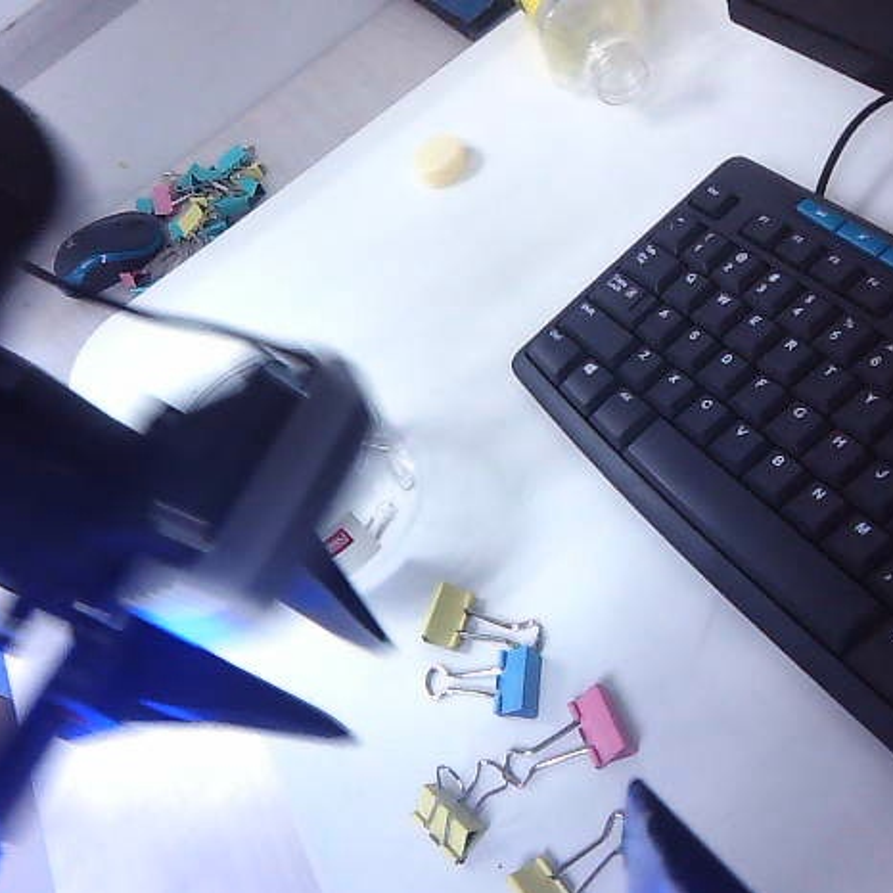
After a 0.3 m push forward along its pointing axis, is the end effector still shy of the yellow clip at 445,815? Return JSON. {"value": false}
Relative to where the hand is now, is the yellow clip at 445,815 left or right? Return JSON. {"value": "right"}
